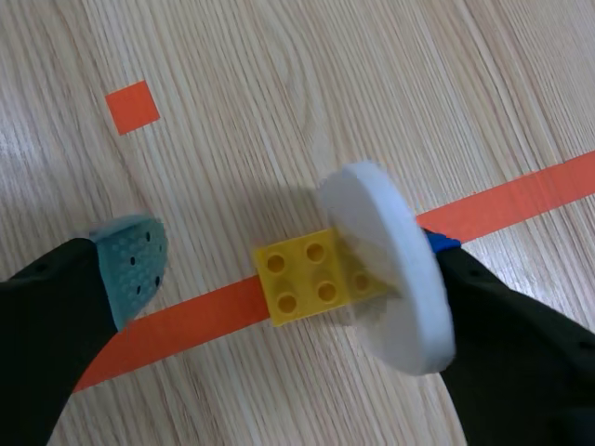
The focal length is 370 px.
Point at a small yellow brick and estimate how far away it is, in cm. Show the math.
Pixel: (308, 275)
Endpoints: (307, 234), (330, 310)
Size in the image = √((330 − 307)² + (310 − 234)²) = 79 px
True size ≈ 3.1 cm
Distance = focal length × true size ÷ size in the image = 370 × 3.1 ÷ 79 = 14.5 cm
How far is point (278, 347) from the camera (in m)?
0.163
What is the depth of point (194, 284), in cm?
16.3
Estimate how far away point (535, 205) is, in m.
0.178
